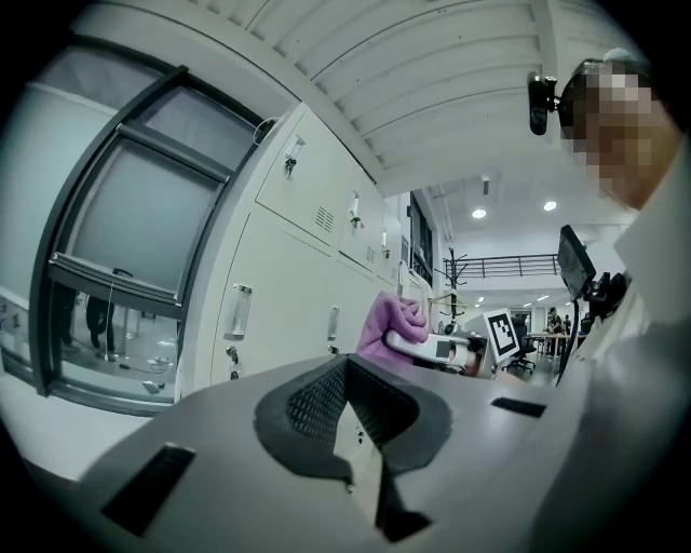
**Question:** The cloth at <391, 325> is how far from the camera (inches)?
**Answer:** roughly 7.0 inches

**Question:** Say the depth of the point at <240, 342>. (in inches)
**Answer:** roughly 11.0 inches

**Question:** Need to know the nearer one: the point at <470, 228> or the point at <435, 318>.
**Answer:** the point at <435, 318>

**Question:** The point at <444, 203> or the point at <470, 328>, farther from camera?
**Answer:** the point at <444, 203>

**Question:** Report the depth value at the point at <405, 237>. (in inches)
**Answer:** roughly 98.1 inches

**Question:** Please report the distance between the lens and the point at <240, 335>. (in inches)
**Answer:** roughly 11.0 inches

